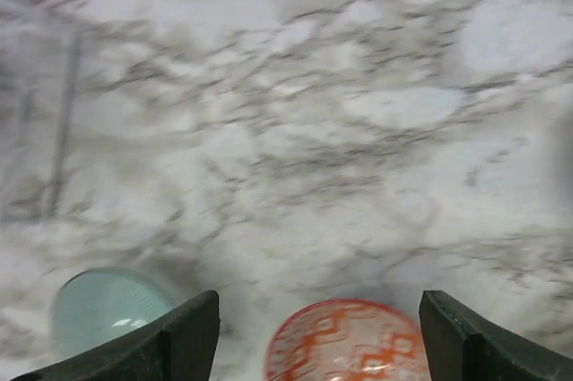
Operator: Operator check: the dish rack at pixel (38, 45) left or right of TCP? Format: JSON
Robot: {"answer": "left"}
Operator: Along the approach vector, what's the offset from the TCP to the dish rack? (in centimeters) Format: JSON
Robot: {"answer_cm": 22.8}
